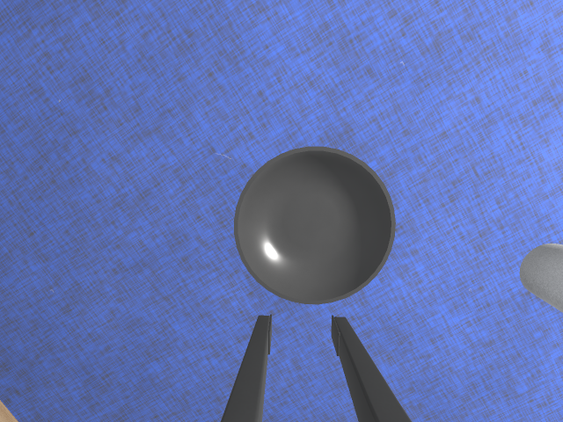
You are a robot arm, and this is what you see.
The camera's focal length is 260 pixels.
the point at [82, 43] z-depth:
21cm
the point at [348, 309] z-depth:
23cm
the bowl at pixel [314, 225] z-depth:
22cm
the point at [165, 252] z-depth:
23cm
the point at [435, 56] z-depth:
20cm
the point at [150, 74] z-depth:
21cm
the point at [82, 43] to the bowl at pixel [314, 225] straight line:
23cm
